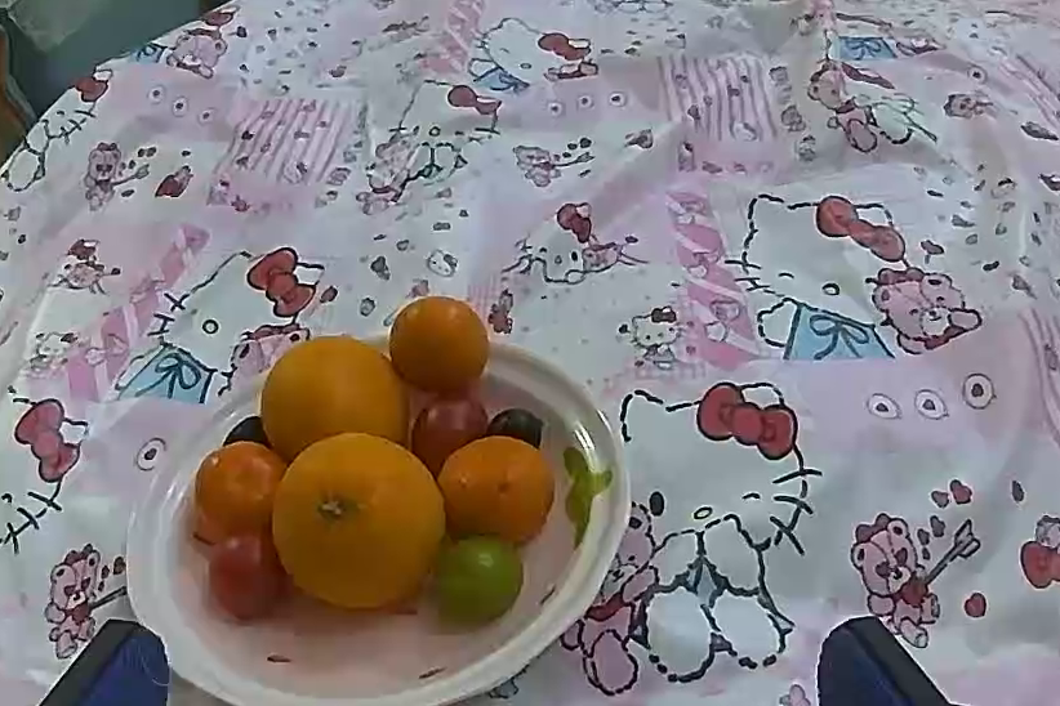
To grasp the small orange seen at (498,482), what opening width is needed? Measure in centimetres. approx. 4.2 cm
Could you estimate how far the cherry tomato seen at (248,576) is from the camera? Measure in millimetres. approx. 280 mm
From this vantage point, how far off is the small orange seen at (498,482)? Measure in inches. approx. 11.3 in
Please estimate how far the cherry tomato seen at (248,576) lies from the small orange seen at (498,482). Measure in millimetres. approx. 99 mm
